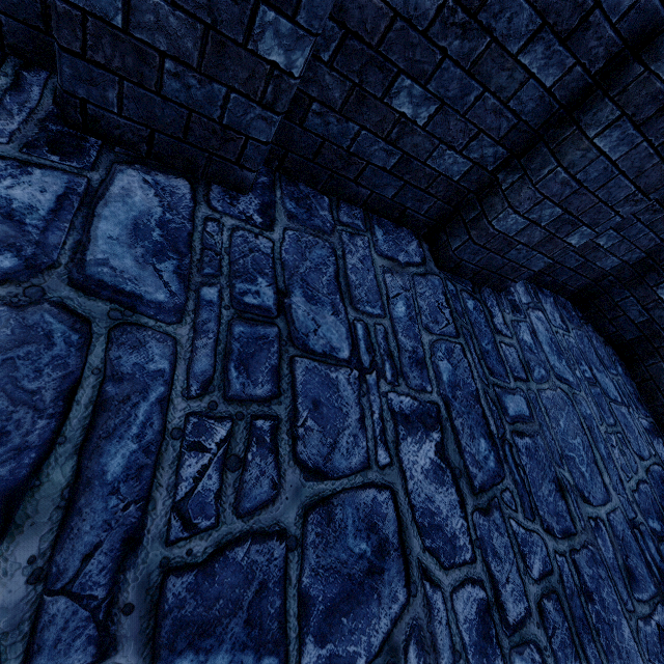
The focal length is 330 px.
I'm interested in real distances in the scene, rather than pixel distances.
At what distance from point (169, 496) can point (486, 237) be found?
109 inches

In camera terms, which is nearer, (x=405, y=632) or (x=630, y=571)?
(x=405, y=632)

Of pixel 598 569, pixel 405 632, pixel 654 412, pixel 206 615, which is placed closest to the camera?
pixel 206 615

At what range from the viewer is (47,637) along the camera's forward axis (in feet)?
3.00

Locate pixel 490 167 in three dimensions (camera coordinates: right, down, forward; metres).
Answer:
(1.24, -1.29, 2.60)

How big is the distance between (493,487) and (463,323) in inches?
50.7

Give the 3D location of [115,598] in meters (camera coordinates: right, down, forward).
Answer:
(-0.66, 0.82, 1.02)

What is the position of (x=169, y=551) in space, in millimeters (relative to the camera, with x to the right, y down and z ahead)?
(-555, 750, 1135)

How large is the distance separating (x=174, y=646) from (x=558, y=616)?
6.83 ft

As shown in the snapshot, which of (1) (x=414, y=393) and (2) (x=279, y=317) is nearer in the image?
(2) (x=279, y=317)

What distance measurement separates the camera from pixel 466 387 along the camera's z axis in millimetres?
2438

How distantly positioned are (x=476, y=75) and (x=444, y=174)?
0.68 m

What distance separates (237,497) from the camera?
4.33ft

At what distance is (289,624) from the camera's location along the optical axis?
1218 mm

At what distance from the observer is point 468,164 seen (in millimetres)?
2553

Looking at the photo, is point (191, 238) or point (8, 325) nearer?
point (8, 325)

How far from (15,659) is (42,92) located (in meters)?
2.34

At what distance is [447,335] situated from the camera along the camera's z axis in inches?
103

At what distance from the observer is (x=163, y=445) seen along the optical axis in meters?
1.27

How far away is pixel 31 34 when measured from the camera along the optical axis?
165cm

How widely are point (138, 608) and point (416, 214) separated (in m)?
3.02

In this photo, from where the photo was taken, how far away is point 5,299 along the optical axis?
1221mm

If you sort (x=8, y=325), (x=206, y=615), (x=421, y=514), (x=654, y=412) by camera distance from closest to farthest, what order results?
(x=206, y=615) → (x=8, y=325) → (x=421, y=514) → (x=654, y=412)
